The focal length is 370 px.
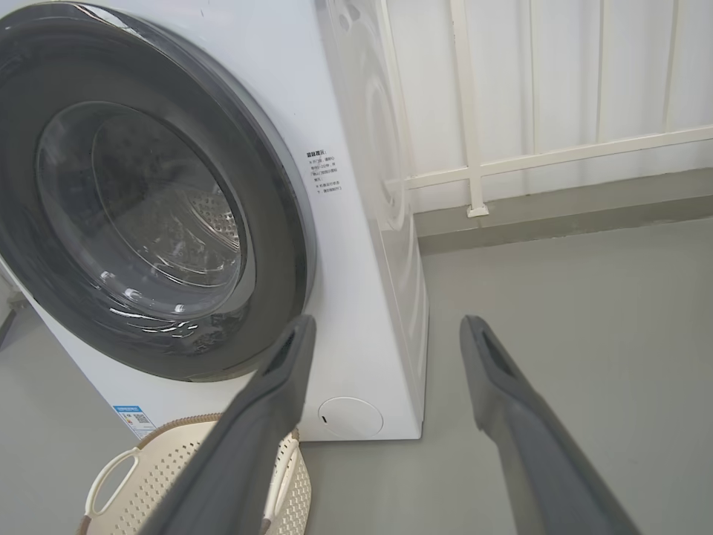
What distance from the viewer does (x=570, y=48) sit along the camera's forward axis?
0.958 meters

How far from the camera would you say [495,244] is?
1.155m

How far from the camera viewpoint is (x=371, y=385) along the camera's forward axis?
53.6 cm

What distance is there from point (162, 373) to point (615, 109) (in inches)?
51.10

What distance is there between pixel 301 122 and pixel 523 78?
92.5 cm

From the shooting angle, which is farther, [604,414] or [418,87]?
[418,87]

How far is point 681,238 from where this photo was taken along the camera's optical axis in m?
0.931

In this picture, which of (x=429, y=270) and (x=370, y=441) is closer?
(x=370, y=441)

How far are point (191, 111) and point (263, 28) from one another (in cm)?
10.3

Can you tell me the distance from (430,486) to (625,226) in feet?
3.209

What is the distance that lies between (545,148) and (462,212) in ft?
1.039

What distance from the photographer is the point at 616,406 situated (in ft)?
1.832

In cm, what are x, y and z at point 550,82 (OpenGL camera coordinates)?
(55.6, 53.3, -100.8)

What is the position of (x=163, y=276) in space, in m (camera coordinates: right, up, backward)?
(-0.292, -0.013, -0.564)

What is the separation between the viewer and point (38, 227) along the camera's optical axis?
51.1 cm

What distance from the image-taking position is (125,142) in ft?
1.531

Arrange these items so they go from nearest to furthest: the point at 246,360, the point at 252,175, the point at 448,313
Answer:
the point at 252,175 < the point at 246,360 < the point at 448,313

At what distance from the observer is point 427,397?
2.234 ft

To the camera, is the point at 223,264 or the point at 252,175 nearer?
the point at 252,175

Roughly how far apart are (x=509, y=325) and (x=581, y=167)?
2.225ft

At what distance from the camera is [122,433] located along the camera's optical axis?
2.659 ft

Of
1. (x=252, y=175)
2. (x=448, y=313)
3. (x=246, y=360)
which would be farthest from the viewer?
(x=448, y=313)

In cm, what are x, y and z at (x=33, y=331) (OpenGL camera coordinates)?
(-127.4, -25.3, -146.1)
